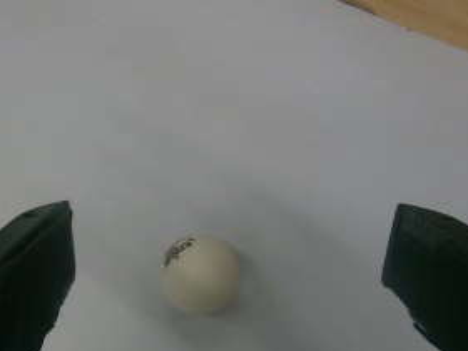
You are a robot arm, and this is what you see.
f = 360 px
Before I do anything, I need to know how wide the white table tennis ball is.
Approx. 3.7 centimetres

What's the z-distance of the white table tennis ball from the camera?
Approx. 17.2 centimetres

